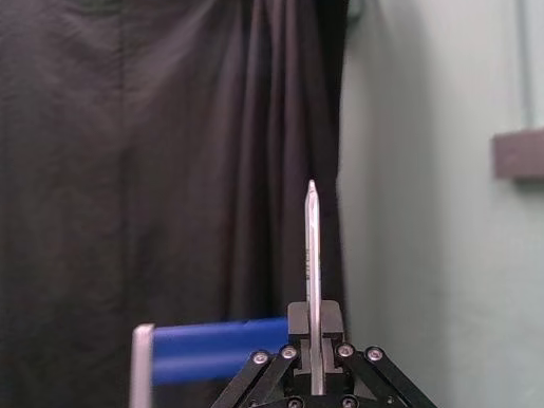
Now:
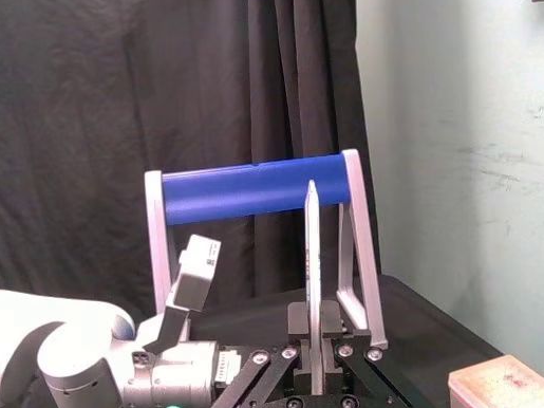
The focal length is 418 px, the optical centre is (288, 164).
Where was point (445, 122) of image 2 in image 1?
[418, 262]
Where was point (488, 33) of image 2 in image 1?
[458, 191]
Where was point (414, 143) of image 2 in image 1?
[389, 276]
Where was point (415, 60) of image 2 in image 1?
[392, 199]
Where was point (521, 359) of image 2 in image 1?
out of view
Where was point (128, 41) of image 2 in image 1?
[124, 156]
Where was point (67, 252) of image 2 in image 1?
[24, 364]
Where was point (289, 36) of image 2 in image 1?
[279, 173]
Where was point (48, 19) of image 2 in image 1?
[50, 128]
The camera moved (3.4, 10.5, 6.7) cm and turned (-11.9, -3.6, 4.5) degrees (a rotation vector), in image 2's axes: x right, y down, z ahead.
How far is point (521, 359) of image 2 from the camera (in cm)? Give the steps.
In image 1: out of view, so can't triangulate
Depth: about 88.4 cm
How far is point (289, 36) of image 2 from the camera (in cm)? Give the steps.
In image 1: (279, 173)
Lens distortion: small
Without the rotation = (279, 173) rotated by (11.9, 3.6, -4.5) degrees = (303, 85)
Shift in y = 85 - 36 = 49 px
Pixels from centre = 85 - 164 = -79 px
Depth = (focal length * move down - pixels from centre * move ahead) / shift = (418 * 10.5 - (-79) * 6.7) / 49 = (4389 - (-529.3)) / 49 = 4918.3 / 49 = 100.4 cm
